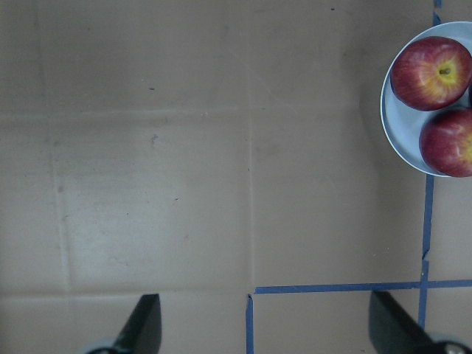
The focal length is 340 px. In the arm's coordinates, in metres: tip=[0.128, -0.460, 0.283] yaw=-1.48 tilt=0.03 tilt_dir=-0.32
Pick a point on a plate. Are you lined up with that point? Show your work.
Plate: pixel (398, 132)
Where the gripper would land: (246, 206)
Offset right in the picture ~ 0.190 m
Offset up in the picture ~ 0.088 m
Picture right, in the arm's axes = (cos(yaw), sin(yaw)) = (cos(-1.48), sin(-1.48)) = (0.091, -0.996)
Picture up, in the arm's axes = (-sin(yaw), cos(yaw)) = (0.996, 0.091)
Move = offset right * picture right + offset up * picture up = 0.190 * (0.091, -0.996) + 0.088 * (0.996, 0.091) = (0.105, -0.181) m
Goal = tip + move = (0.128, -0.460) + (0.105, -0.181) = (0.233, -0.641) m
Distance to move = sqrt(0.105**2 + (-0.181)**2) = 0.209 m
Lined up (within 0.02 m)? 0.209 >= 0.02, so no
